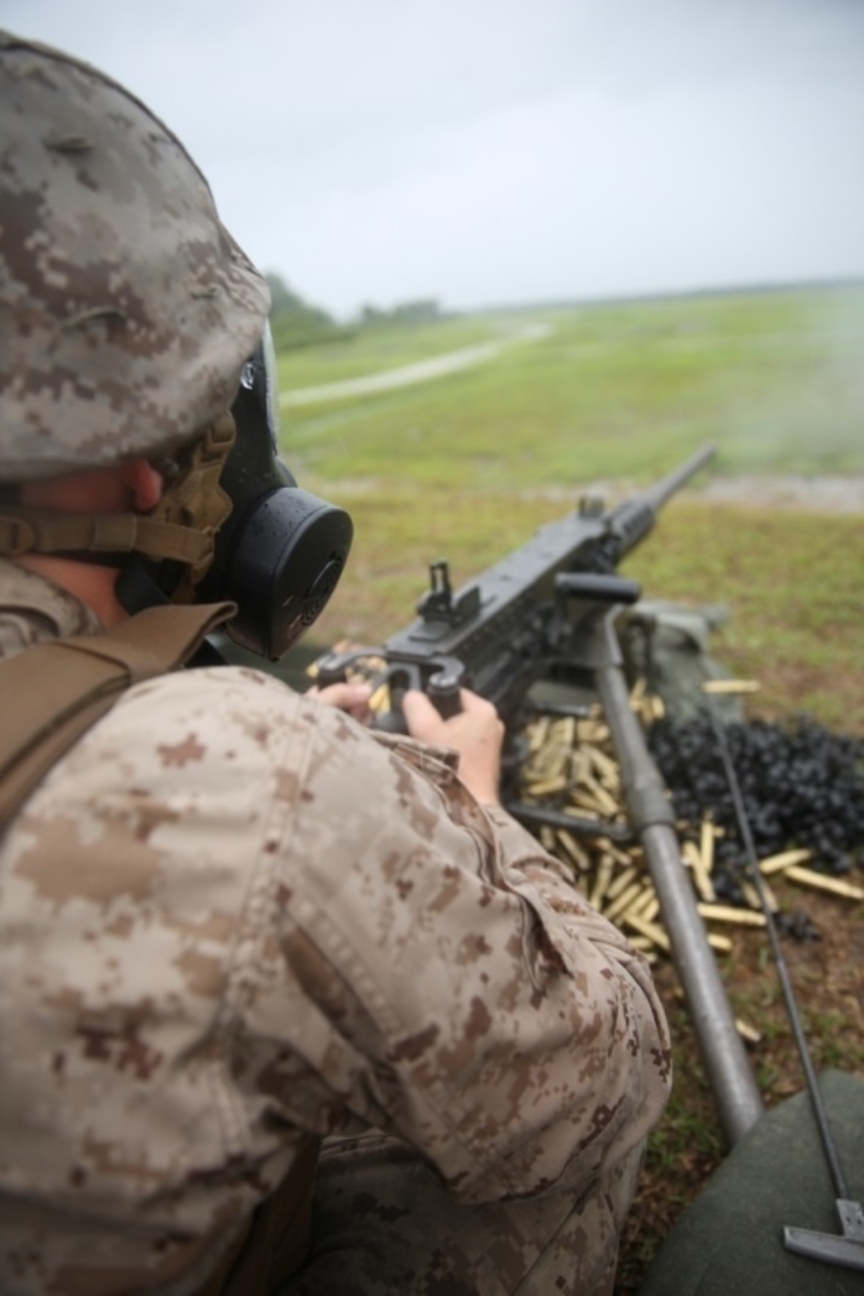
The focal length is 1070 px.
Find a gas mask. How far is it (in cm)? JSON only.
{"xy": [249, 527], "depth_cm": 73.2}
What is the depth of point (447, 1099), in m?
0.554
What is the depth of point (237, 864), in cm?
50.7
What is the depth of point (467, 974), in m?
0.556
